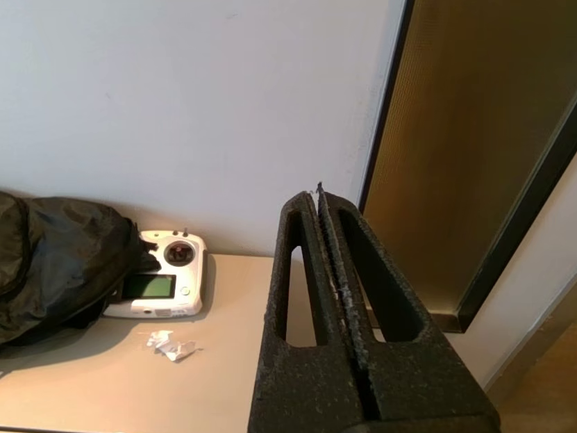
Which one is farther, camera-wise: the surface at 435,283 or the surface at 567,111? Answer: surface at 435,283
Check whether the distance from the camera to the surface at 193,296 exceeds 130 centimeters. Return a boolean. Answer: False
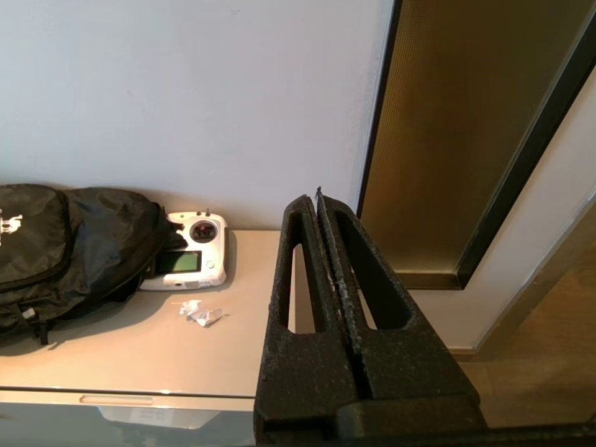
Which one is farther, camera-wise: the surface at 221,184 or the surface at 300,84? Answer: surface at 221,184
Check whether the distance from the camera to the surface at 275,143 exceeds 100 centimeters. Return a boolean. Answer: False
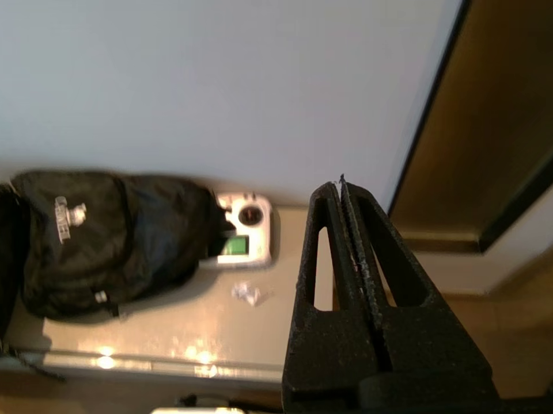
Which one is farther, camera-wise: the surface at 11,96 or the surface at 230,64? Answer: surface at 11,96
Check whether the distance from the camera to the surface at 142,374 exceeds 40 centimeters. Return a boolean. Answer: True
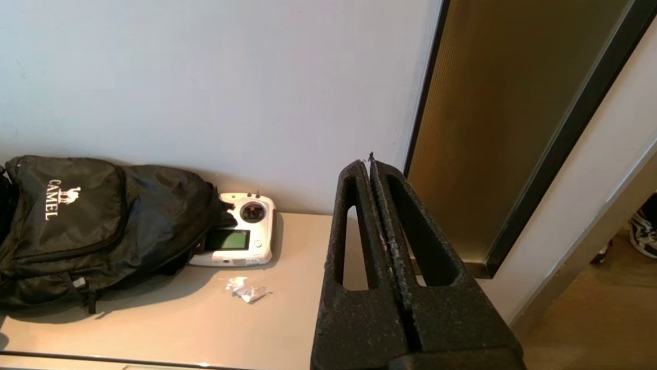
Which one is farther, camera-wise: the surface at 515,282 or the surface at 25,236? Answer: surface at 515,282
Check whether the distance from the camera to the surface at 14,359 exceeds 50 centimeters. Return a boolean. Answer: True
